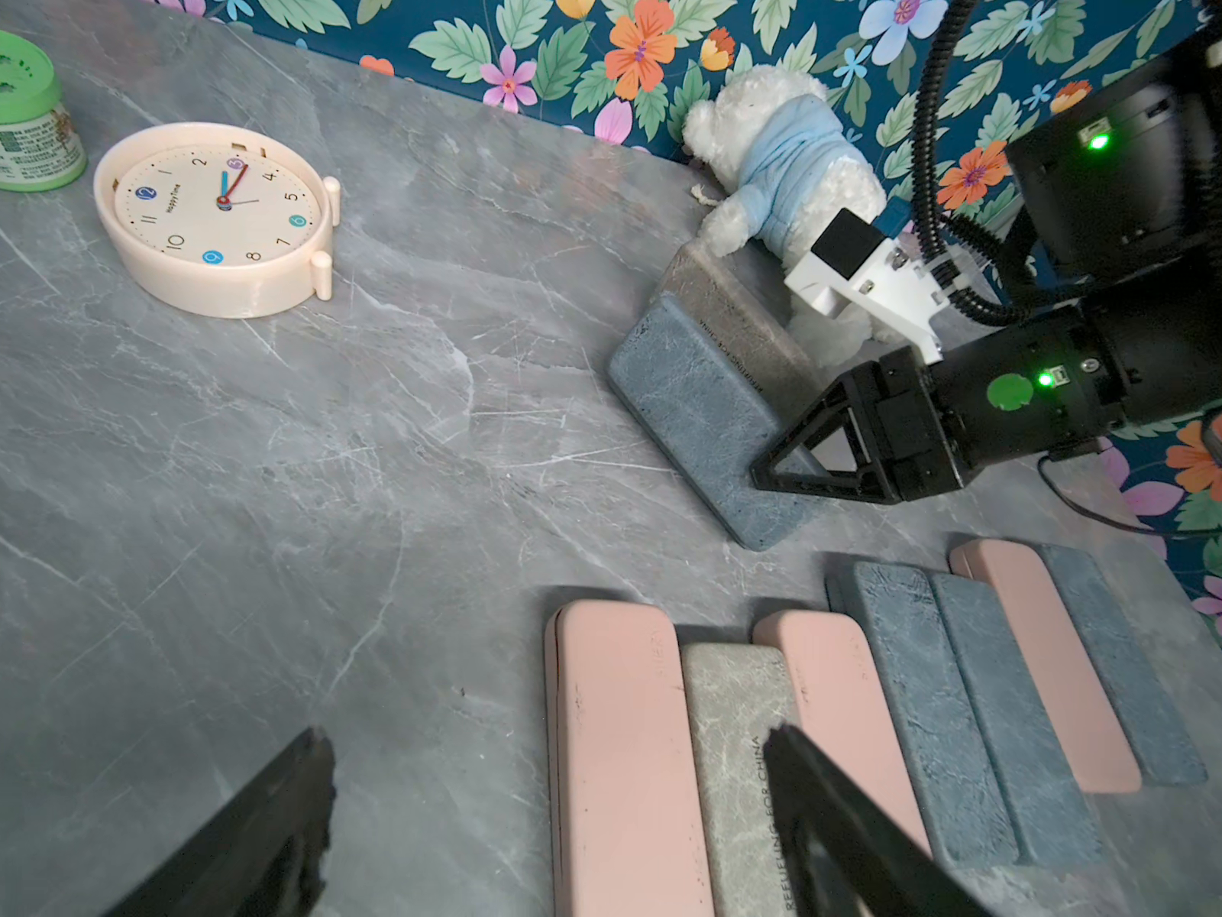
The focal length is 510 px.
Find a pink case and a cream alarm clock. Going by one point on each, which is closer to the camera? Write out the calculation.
Pink case: at (622, 769), depth ≈ 24.0 cm
Cream alarm clock: at (220, 215), depth ≈ 31.5 cm
Depths: 24.0 < 31.5
Answer: pink case
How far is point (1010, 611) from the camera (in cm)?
37.8
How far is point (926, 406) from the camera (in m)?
0.24
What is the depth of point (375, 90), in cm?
46.6
